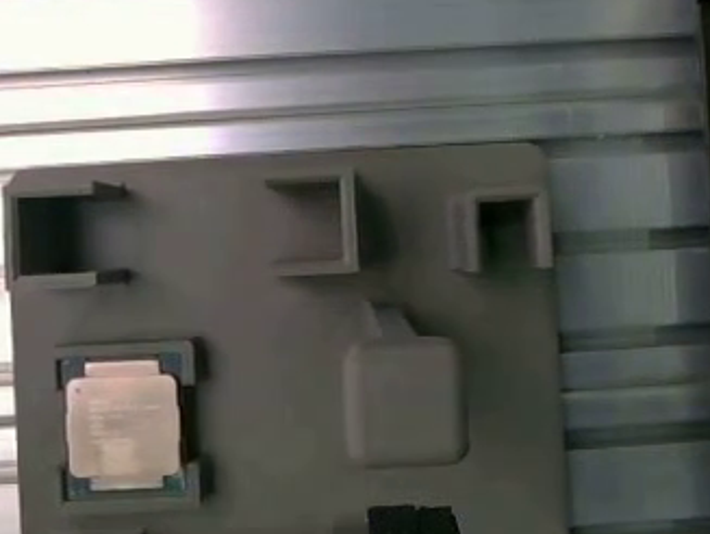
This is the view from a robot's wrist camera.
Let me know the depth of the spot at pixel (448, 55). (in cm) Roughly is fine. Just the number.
35

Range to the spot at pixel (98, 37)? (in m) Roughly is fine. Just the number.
0.35

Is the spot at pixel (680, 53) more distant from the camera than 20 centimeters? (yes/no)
yes

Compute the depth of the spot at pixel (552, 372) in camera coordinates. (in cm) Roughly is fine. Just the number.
35

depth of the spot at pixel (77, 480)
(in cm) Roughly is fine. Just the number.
34

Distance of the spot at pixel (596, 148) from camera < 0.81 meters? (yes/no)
yes

